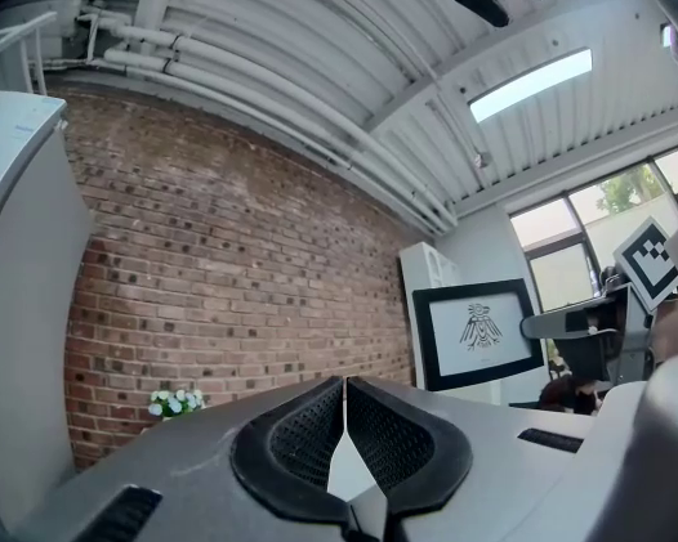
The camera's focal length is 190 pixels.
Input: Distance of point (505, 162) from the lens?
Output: Maybe 70.7 in.
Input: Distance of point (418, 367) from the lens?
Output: Maybe 57.1 in.
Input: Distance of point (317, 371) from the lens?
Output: Maybe 38.5 in.
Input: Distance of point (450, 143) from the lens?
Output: Maybe 65.8 in.
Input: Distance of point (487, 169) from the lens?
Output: Maybe 75.6 in.
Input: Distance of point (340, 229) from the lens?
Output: Maybe 57.1 in.
